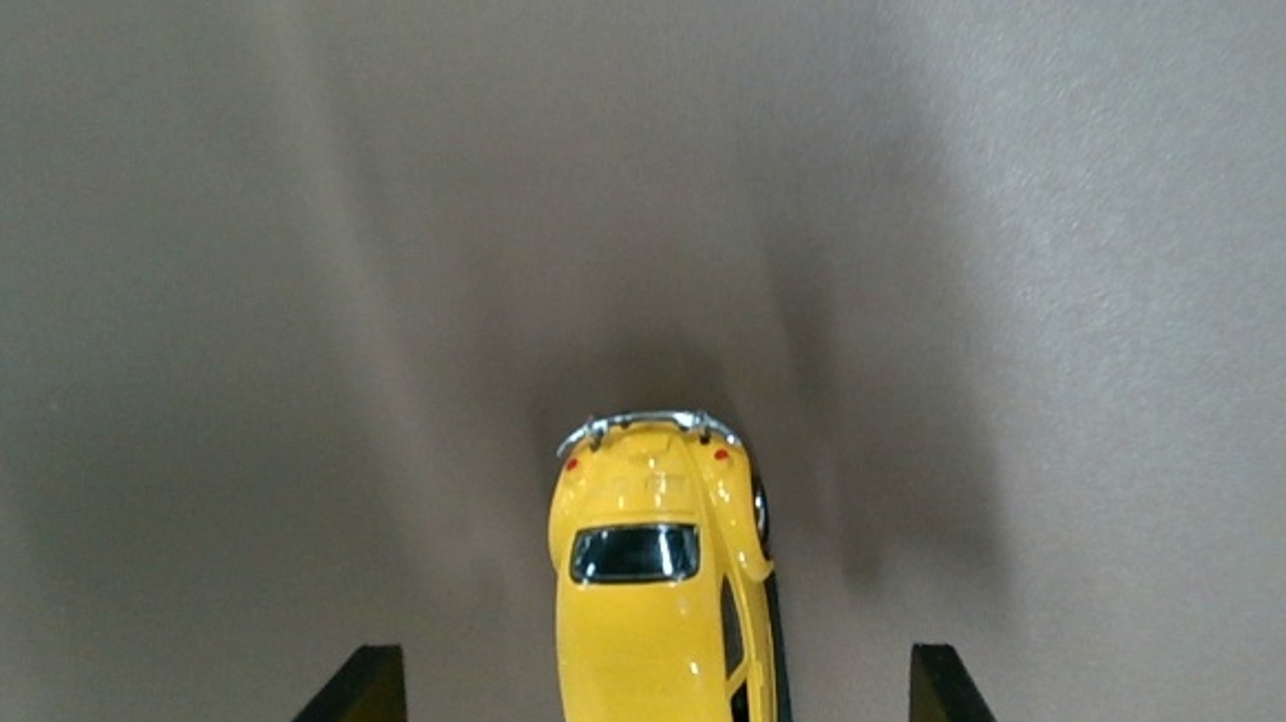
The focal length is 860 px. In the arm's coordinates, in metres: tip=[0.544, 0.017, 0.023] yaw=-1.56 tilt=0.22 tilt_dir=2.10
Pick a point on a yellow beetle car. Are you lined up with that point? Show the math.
Yellow beetle car: at (663, 672)
Where the gripper would land: (661, 659)
Gap right in the image: about 0.000 m
Gap up in the image: about -0.003 m
Image right, in the arm's axes = (cos(yaw), sin(yaw)) = (cos(-1.56), sin(-1.56)) = (0.011, -1.000)
Image up, in the arm's axes = (-sin(yaw), cos(yaw)) = (1.000, 0.011)
Move = gap right * image right + gap up * image up = 0.000 * (0.011, -1.000) + (-0.003) * (1.000, 0.011) = (-0.003, 0.000) m
New position = tip + move = (0.544, 0.017) + (-0.003, 0.000) = (0.541, 0.017) m
Distance to move = sqrt((-0.003)^2 + 0.000^2) = 0.003 m
Lined up (within 0.02 m)? 0.003 < 0.02, so yes
